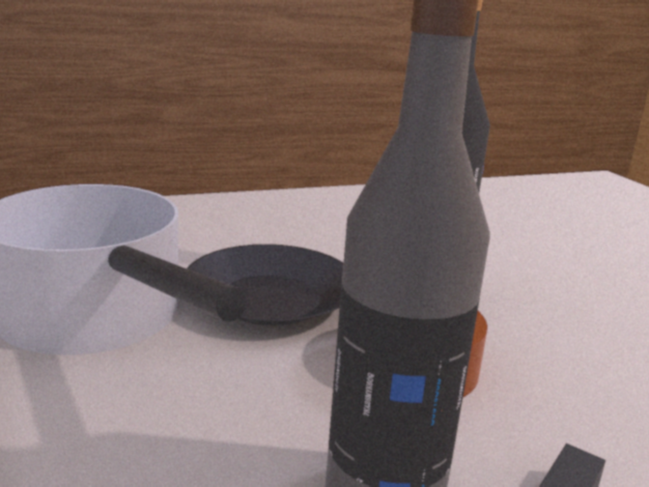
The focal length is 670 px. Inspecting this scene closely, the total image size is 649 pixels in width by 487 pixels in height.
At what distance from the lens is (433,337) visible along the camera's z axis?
1.115 feet

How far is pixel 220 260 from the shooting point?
705 mm

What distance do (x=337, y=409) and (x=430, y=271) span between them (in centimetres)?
11.0

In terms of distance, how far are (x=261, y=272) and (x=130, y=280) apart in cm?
18.6

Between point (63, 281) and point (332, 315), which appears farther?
point (332, 315)

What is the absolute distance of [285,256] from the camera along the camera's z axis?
2.391 ft

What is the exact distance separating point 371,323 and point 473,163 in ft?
0.997

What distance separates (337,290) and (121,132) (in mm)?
2303

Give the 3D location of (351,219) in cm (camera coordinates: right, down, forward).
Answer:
(1.4, -1.2, 34.8)

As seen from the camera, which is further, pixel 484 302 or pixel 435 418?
pixel 484 302

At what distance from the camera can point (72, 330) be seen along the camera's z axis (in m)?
0.545

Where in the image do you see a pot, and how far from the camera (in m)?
(89, 280), 0.531 m

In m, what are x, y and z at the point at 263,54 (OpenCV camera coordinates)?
(-0.259, -0.798, 2.821)

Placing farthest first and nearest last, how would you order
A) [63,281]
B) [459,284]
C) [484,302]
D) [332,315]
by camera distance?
1. [484,302]
2. [332,315]
3. [63,281]
4. [459,284]

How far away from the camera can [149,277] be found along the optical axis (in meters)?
0.474

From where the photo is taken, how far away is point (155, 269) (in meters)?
0.470

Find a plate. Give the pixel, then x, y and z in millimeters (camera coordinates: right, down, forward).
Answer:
[277,280], at (-49, 39, 701)

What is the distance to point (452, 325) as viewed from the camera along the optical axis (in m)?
0.341

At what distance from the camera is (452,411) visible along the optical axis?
14.56 inches
